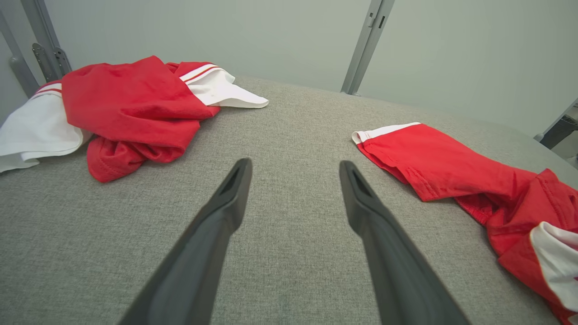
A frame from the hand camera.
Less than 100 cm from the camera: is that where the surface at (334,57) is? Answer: Yep
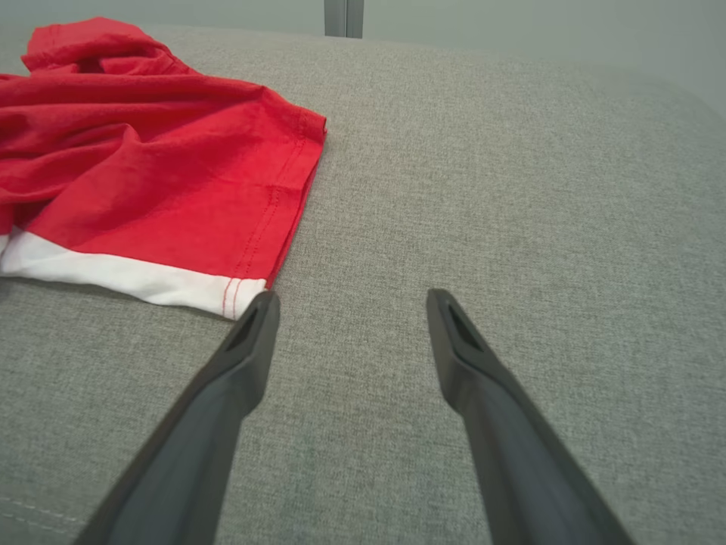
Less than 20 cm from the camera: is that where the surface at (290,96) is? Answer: Nope
